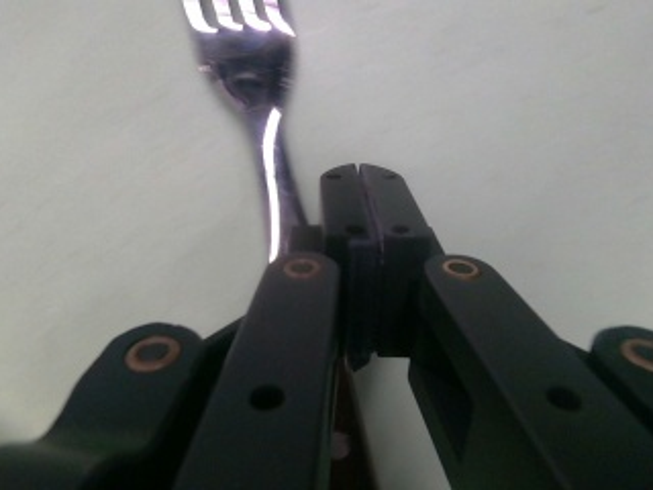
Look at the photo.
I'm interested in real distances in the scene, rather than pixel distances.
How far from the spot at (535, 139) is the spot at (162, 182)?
Approx. 10 cm
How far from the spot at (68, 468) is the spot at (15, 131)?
Approx. 9 cm
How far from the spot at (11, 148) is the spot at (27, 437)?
Approx. 7 cm
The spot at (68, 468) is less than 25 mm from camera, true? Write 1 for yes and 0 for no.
0
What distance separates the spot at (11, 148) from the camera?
Approx. 11 cm
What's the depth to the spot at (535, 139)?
Approx. 12 cm
